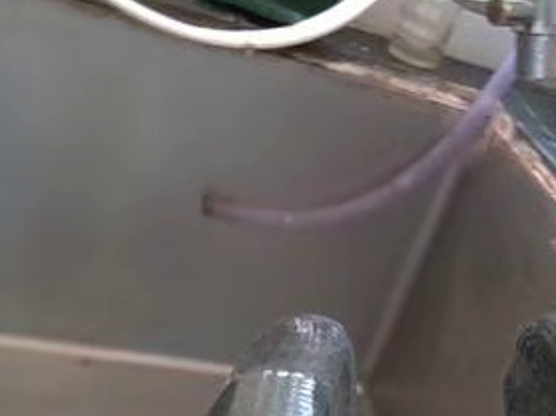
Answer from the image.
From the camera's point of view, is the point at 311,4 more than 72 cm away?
no
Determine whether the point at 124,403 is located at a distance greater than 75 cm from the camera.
no
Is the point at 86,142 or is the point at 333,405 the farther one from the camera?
the point at 86,142
